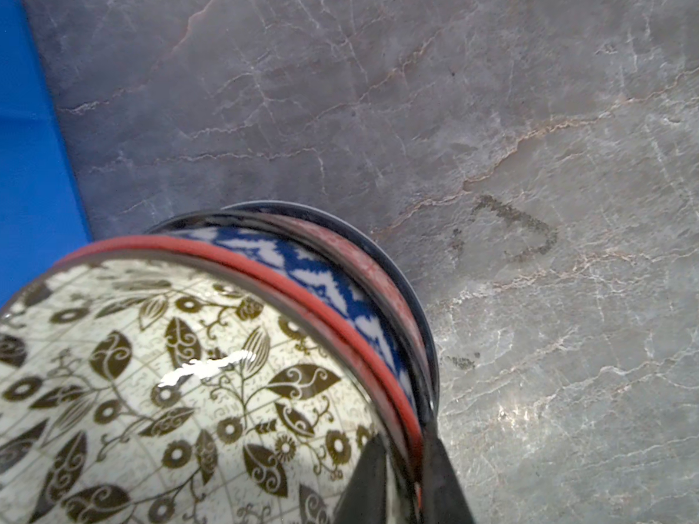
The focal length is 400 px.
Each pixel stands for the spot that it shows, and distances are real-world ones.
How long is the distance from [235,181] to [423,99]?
0.097 metres

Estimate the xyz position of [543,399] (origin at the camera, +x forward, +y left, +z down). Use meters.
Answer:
(0.192, -0.099, 0.064)

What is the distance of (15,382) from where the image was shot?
116 millimetres

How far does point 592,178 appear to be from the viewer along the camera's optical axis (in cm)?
16.7

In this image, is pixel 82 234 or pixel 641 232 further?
pixel 82 234

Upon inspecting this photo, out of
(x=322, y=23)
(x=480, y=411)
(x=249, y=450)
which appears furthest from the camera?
(x=480, y=411)

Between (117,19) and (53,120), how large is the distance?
0.178ft

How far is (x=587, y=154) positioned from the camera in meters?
0.165

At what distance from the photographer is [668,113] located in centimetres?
15.5

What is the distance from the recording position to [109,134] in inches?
8.10

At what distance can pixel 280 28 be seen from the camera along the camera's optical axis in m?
0.180

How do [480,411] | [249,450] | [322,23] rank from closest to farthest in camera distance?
[249,450] → [322,23] → [480,411]

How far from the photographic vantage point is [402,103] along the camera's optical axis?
0.176 m

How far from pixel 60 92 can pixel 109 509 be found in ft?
0.572

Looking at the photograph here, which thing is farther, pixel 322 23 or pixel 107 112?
pixel 107 112

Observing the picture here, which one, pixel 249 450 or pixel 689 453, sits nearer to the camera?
pixel 249 450

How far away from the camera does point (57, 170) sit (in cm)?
20.1

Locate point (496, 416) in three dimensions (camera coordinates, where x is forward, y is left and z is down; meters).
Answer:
(0.198, -0.076, 0.073)

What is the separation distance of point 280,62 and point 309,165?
0.046 metres

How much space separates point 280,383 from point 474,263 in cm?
9.9

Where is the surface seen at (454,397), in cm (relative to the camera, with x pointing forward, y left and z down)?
(20.0, -5.5, 6.4)

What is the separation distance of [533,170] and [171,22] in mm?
179

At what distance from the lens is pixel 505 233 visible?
179 mm
